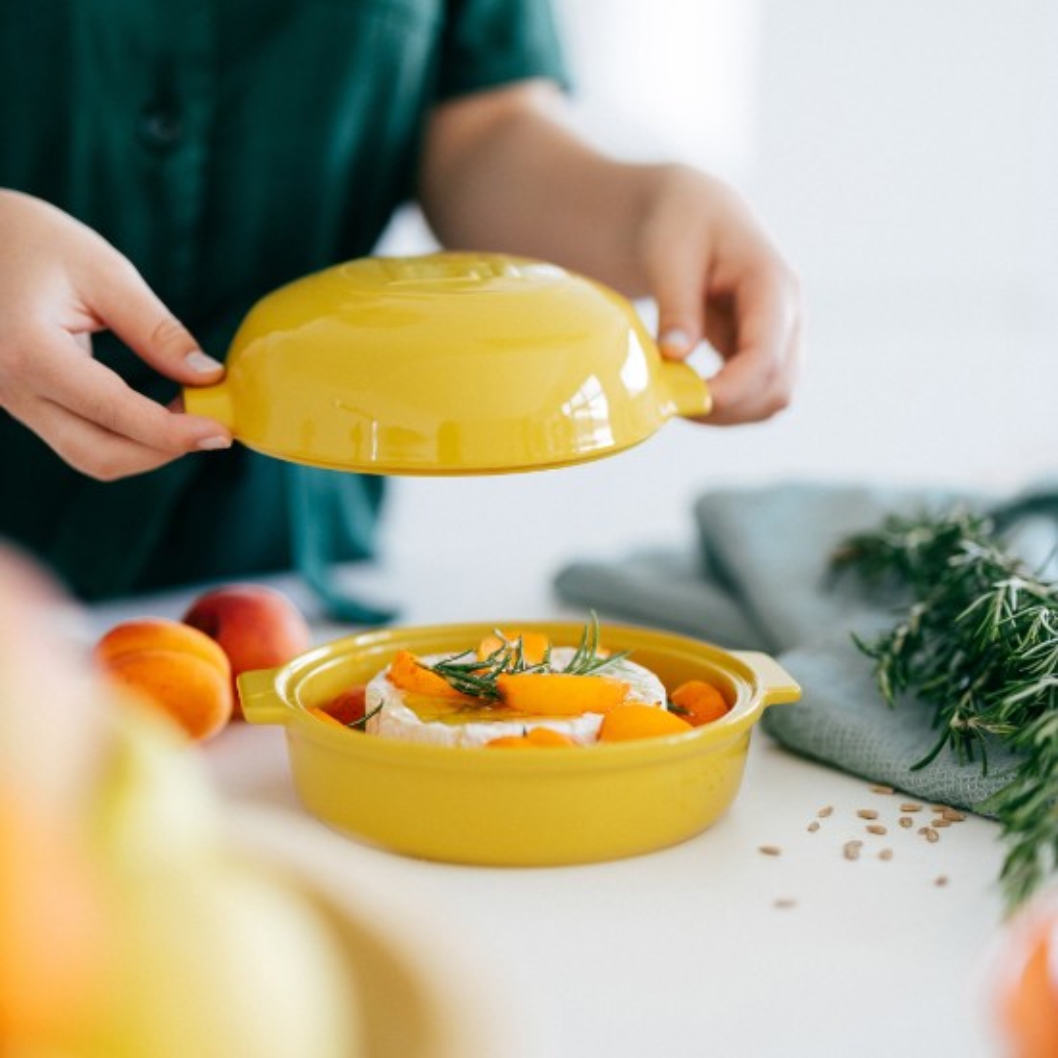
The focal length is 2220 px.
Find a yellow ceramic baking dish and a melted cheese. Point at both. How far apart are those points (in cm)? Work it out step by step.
Yellow ceramic baking dish: pixel (516, 780), depth ≈ 75.7 cm
Melted cheese: pixel (485, 716), depth ≈ 79.3 cm
Difference across the image ≈ 2.2 cm
Depth difference = 79.3 − 75.7 = 3.6 cm
Distance = √(difference across the image² + depth difference²) = √(2.2² + 3.6²) = 4.2 cm
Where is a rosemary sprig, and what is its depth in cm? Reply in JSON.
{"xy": [516, 662], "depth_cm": 82.4}
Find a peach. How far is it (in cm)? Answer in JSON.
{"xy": [251, 628], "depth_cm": 95.1}
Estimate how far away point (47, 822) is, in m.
0.467
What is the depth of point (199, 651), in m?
0.896
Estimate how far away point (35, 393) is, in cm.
86.8
